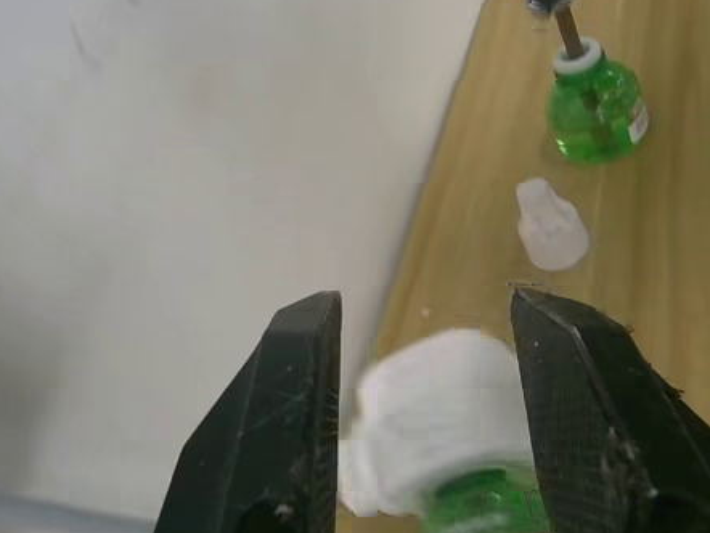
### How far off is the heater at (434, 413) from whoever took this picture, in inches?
About 8.5 in.

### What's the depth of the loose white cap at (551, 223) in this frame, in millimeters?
Its depth is about 276 mm.

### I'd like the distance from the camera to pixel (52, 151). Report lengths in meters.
The depth is 0.198 m.

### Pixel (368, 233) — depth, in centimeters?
Approximately 33.2 cm.

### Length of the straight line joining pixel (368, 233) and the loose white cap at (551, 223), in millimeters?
About 97 mm apart.

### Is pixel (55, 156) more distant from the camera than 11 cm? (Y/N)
Y

